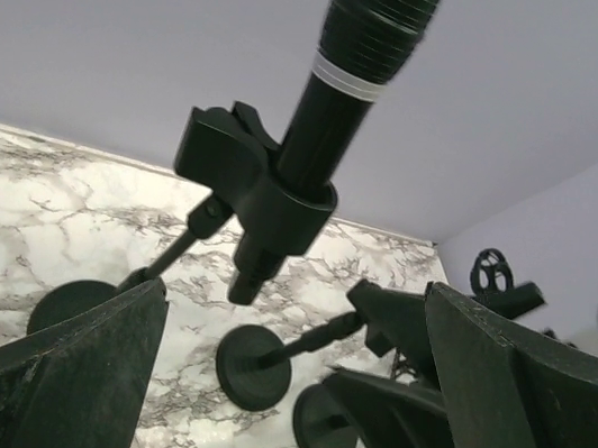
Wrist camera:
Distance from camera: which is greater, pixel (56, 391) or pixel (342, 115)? pixel (342, 115)
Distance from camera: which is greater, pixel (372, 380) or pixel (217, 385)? pixel (217, 385)
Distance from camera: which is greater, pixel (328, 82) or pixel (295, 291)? pixel (295, 291)
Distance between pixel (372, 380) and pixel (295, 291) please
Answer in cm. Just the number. 47.0
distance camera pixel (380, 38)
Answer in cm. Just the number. 18.2
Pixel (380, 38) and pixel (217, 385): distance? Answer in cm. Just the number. 45.2
